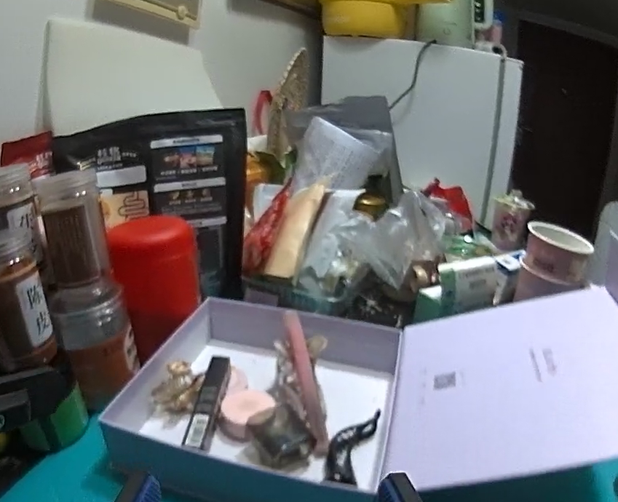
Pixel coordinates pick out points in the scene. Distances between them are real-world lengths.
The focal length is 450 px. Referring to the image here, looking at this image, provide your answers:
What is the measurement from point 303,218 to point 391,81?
0.668 metres

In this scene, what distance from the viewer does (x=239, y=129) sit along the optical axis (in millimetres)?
538

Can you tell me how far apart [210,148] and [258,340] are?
24.0cm

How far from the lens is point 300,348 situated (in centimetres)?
39.8

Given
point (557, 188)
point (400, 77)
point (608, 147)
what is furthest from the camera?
point (557, 188)

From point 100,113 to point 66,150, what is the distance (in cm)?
9.7

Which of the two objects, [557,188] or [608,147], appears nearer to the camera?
[608,147]

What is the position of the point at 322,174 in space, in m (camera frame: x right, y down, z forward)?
(0.022, -0.122, 0.709)

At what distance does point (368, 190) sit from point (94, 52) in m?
0.479

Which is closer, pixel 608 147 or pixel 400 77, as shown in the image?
pixel 400 77

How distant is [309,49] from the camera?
1.229m

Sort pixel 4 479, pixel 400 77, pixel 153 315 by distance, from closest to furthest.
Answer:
1. pixel 4 479
2. pixel 153 315
3. pixel 400 77

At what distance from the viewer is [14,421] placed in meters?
0.116

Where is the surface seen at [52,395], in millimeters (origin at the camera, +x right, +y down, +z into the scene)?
(-96, 50, 141)

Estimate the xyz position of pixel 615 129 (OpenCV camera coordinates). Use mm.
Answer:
(2522, -1176, 3024)

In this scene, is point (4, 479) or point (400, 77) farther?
point (400, 77)

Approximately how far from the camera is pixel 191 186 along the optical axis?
531mm

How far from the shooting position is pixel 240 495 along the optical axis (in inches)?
11.34

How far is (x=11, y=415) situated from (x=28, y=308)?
24.1cm

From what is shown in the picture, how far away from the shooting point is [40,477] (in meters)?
0.299

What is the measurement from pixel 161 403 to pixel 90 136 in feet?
1.080

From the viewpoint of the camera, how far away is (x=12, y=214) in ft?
1.107

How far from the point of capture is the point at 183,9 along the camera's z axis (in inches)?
26.39
